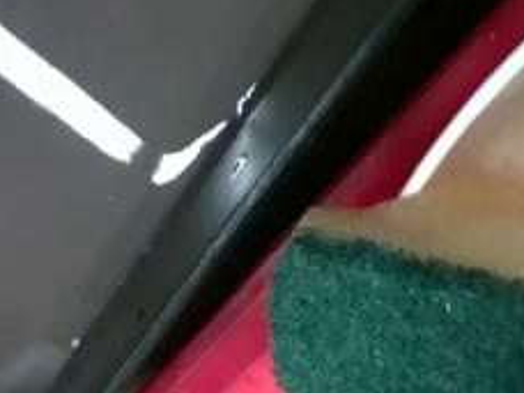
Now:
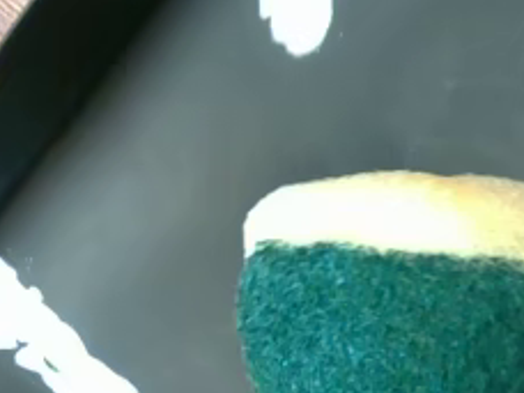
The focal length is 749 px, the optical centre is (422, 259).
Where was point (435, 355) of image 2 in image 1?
moved
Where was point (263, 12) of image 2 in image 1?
out of view
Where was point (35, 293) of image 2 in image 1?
out of view
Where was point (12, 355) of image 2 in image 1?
out of view
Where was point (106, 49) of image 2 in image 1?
out of view
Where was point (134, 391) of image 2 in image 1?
out of view
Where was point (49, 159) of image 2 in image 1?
out of view
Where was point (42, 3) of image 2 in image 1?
out of view
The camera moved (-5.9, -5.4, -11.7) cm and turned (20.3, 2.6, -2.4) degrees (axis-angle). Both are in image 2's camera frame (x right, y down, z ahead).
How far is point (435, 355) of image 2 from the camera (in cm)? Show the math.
Match in image 1: it moved, so can't triangulate
Estimated depth ≈ 7.8 cm
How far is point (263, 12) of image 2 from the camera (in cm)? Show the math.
Match in image 1: out of view, so can't triangulate
Estimated depth ≈ 20.4 cm
